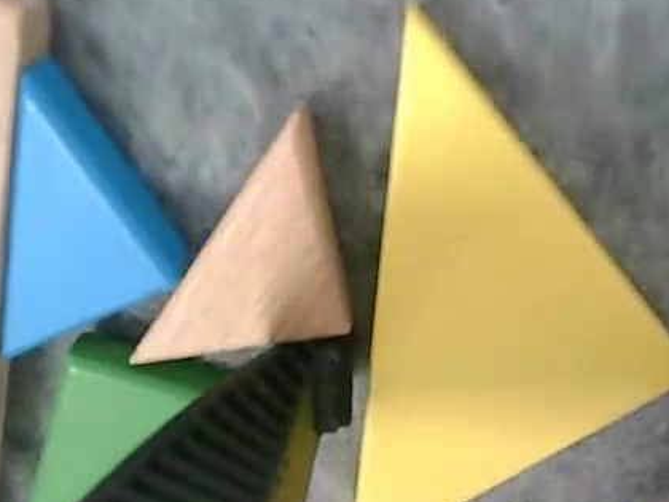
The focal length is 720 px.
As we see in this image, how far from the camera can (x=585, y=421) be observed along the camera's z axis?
0.364 feet

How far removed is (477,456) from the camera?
11.7 cm

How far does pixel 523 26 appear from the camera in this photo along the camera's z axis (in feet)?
0.299

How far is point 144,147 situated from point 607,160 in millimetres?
65

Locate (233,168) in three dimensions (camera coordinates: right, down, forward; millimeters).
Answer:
(-15, -12, 105)

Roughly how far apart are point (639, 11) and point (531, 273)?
3.7 cm

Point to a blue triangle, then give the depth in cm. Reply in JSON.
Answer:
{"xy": [74, 227], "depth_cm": 10.2}

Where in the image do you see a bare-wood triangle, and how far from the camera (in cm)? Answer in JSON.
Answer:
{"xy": [255, 258], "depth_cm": 10.2}

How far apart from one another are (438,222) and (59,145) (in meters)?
0.051

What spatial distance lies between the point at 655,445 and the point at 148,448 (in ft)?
0.270

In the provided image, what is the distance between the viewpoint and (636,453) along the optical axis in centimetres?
12.2

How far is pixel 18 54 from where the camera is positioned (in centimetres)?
9.1

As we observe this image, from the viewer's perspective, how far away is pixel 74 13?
0.097 metres

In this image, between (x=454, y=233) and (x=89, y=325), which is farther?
(x=89, y=325)

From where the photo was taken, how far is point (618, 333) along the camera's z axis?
0.343 feet

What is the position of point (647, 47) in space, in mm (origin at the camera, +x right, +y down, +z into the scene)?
(41, -26, 90)

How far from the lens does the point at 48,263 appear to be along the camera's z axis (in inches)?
4.17
